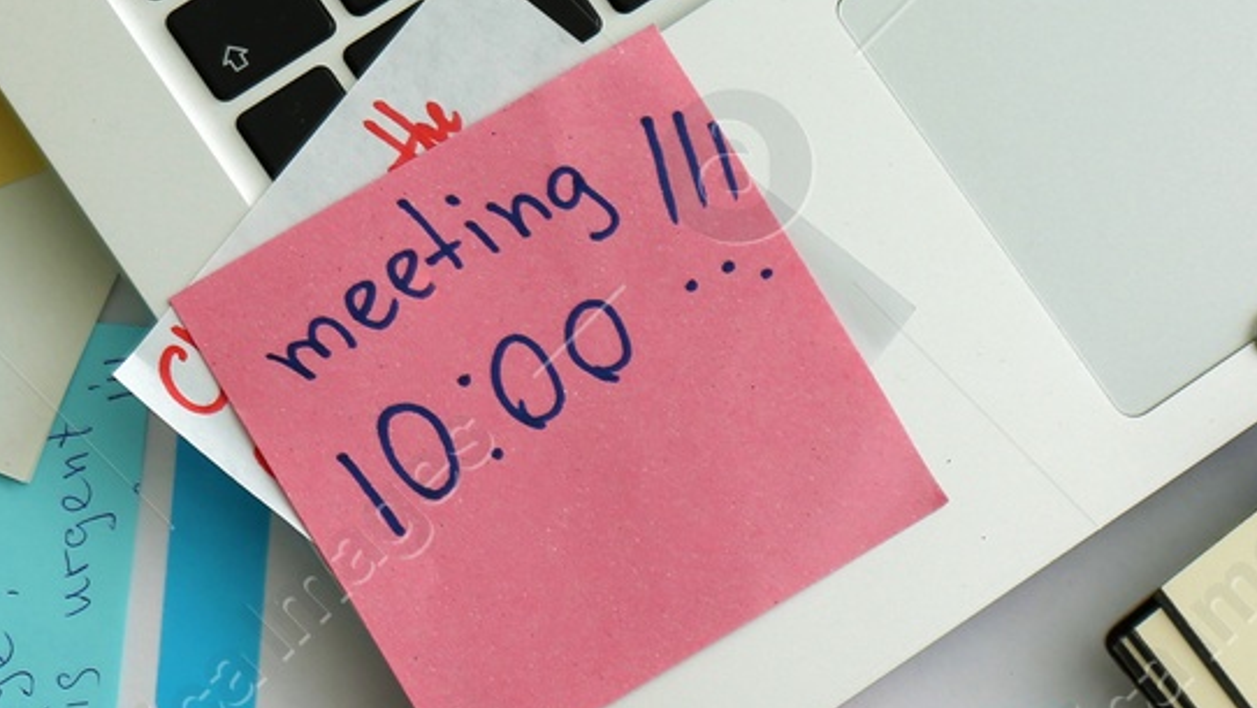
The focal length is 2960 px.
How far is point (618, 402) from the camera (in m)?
0.37
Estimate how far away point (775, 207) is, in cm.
36.6
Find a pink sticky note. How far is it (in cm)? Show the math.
Pixel: (557, 402)
Edges: (253, 254), (861, 551)
Span in pixels = sqrt((861 - 253)^2 + (551 - 254)^2) = 677 px
Physical span: about 8.4 cm
Distance = focal length * physical span / span in pixels = 2960 * 8.4 / 677 = 36.7 cm
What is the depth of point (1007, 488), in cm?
36.4
